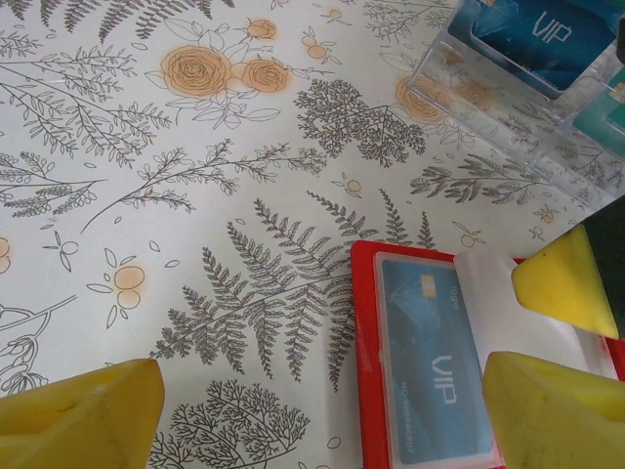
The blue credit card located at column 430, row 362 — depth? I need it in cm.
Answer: ~17.4 centimetres
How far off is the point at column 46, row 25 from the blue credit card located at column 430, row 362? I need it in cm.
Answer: ~27.6 centimetres
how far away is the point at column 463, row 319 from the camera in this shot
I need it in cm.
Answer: ~19.0 centimetres
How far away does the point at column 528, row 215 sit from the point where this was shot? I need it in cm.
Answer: ~23.8 centimetres
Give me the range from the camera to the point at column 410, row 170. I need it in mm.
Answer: ~232 millimetres
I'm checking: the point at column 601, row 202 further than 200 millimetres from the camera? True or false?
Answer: true
